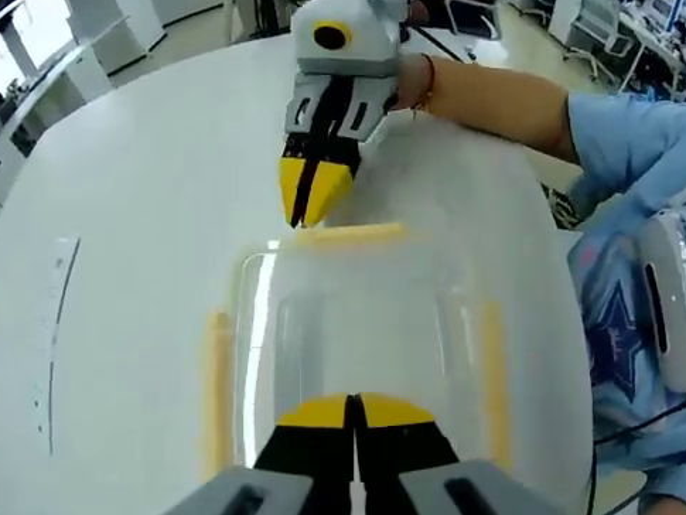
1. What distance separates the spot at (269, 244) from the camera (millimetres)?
About 256 mm.
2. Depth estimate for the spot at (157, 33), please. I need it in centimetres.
About 256.9 cm.
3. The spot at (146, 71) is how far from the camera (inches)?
About 86.6 in.
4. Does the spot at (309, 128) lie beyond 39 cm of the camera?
No.
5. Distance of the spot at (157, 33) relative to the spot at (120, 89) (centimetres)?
About 387.8 cm.
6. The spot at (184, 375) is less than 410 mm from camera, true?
Yes.
